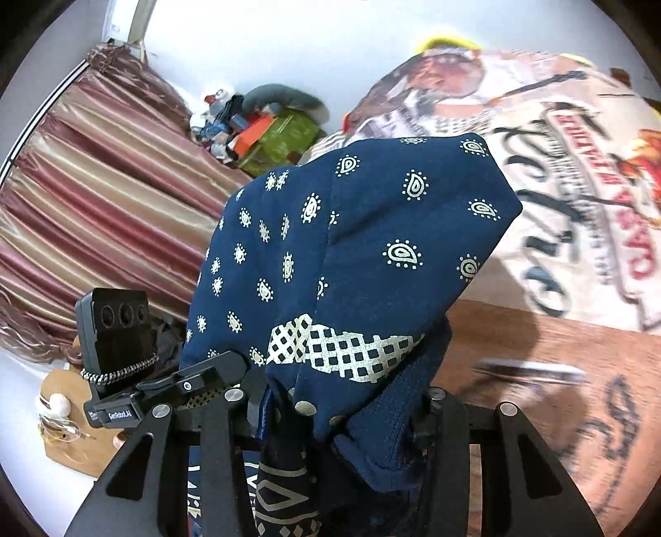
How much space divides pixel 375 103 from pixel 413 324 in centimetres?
65.1

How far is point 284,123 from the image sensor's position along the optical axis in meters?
1.374

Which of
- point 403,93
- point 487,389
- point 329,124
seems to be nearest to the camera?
point 487,389

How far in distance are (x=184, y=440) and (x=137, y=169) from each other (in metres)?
1.968

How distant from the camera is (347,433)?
75 mm

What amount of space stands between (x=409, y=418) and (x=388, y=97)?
665 mm

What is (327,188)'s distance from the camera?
9.6cm

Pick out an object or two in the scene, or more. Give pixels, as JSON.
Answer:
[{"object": "striped curtain", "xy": [91, 198]}]

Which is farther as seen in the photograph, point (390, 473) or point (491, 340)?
point (491, 340)

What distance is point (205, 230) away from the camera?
1.594m

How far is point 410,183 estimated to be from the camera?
0.081 meters

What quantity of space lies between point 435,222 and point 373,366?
50 millimetres

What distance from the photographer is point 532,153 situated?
8.01 inches

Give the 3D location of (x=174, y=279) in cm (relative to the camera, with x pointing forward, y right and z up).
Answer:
(152.1, -110.0, 0.0)

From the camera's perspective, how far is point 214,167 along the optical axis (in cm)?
156.9

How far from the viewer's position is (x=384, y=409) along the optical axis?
0.071 metres

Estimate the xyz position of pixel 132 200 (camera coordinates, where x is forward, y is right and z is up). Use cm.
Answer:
(125.8, -136.0, 53.7)

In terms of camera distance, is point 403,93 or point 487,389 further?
point 403,93
